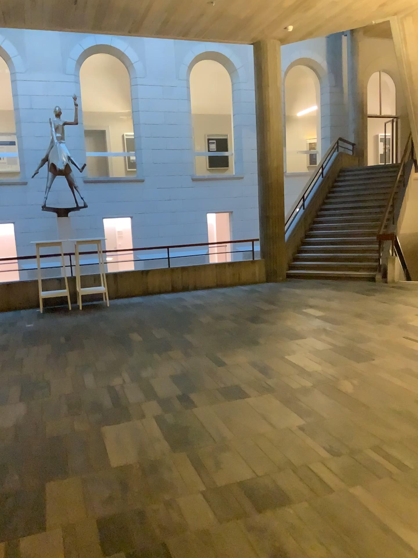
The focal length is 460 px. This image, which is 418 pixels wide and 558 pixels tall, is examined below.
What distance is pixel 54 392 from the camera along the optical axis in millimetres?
4109

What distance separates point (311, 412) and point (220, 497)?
1.22 meters

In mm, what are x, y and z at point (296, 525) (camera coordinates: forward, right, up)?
(2270, 432, -1236)

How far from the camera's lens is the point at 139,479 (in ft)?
8.95

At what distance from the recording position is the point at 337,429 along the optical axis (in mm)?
3217

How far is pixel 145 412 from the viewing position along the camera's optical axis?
11.9 feet

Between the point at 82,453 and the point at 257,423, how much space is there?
4.03 feet

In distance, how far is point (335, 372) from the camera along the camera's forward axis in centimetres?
426

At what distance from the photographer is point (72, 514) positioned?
8.00 ft

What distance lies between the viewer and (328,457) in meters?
2.86

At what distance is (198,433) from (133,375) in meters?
1.39

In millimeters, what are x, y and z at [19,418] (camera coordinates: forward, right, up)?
(3619, -1473, -1137)

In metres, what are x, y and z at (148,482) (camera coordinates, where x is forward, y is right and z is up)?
(2.70, -0.35, -1.22)

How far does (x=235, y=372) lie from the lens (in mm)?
4395

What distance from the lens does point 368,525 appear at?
225cm
